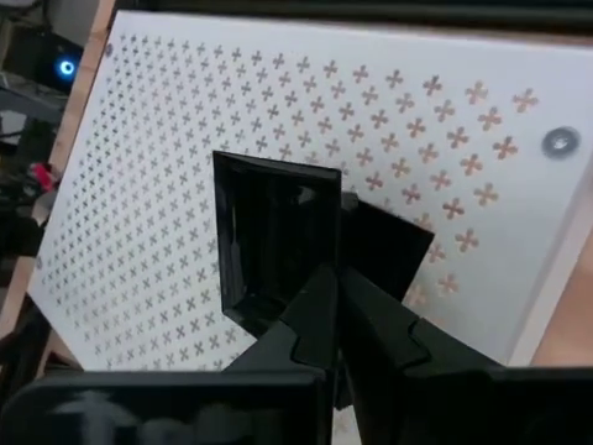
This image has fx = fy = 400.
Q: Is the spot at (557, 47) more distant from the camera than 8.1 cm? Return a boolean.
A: True
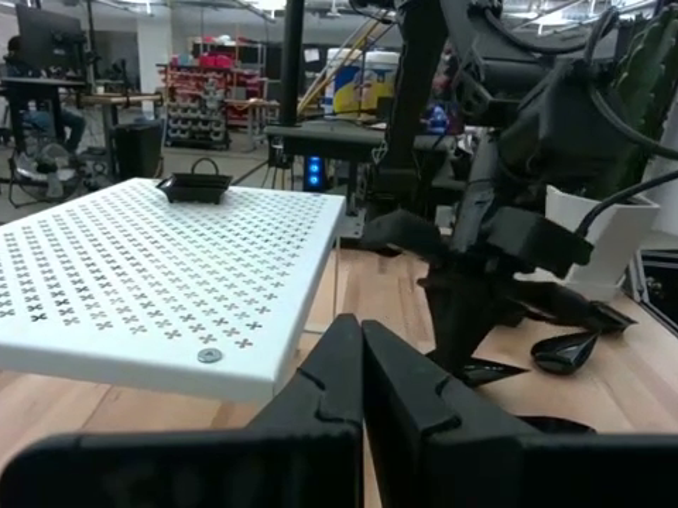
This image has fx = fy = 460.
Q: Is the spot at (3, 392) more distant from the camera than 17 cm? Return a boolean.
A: True
